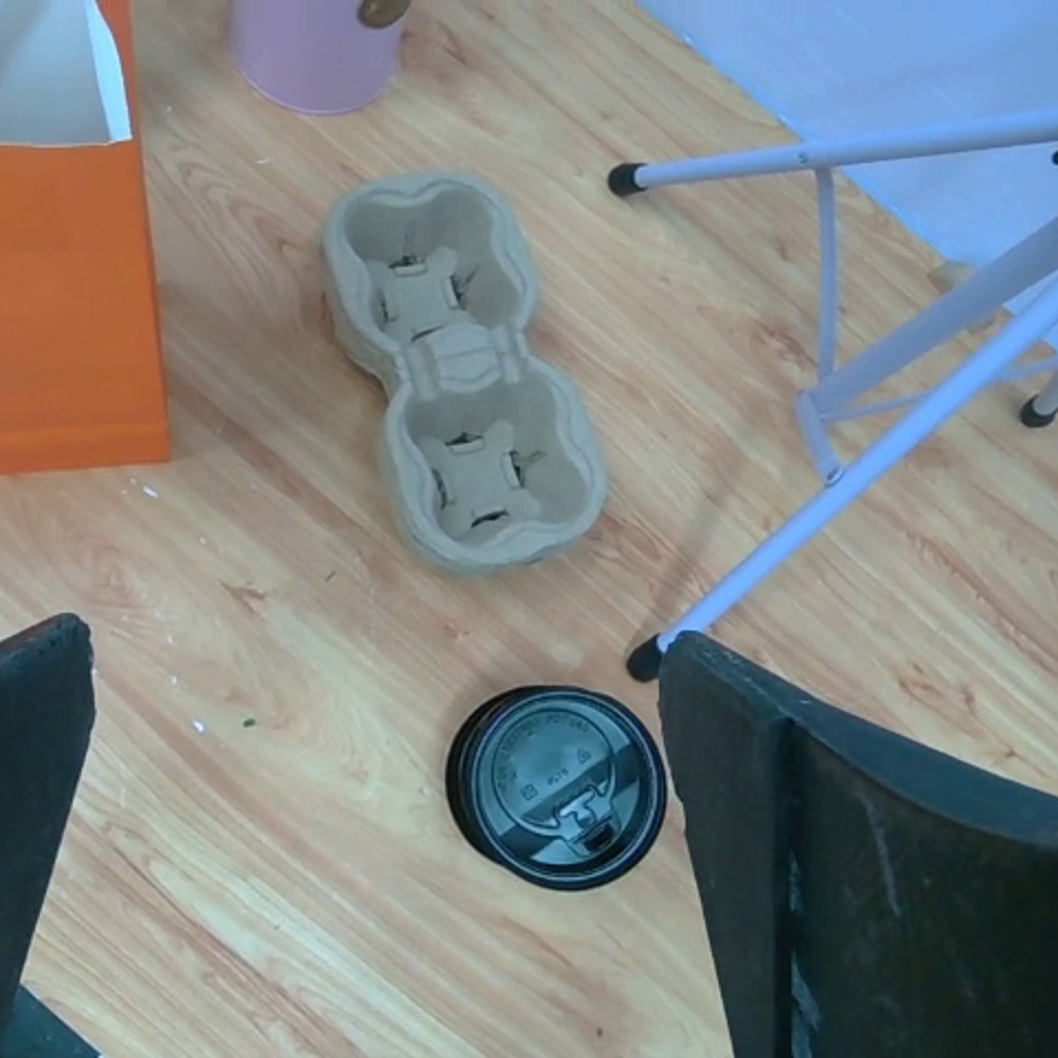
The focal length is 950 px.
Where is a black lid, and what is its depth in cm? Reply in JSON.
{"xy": [554, 759], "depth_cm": 44.6}
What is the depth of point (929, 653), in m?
0.574
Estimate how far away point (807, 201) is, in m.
0.653
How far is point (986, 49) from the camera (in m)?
0.553
